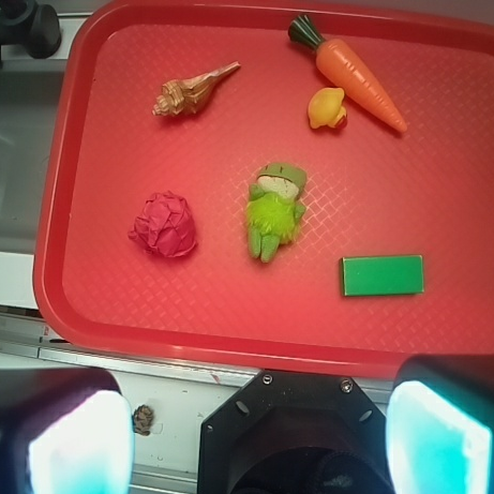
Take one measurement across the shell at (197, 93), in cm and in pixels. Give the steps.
Physical size ≈ 2.5 cm
Edge pixels: (193, 77), (201, 107)
Size in pixels = √((201 - 193)² + (107 - 77)²) = 31 px
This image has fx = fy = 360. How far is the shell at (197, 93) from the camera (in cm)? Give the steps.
Distance from the camera = focal length · physical size / size in pixels = 360 · 2.5 / 31 = 29.0 cm
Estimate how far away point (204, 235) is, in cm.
29.6
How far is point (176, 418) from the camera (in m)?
0.287
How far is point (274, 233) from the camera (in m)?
0.273
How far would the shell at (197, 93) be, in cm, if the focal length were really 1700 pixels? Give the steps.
Distance from the camera = focal length · physical size / size in pixels = 1700 · 2.5 / 31 = 137.1 cm
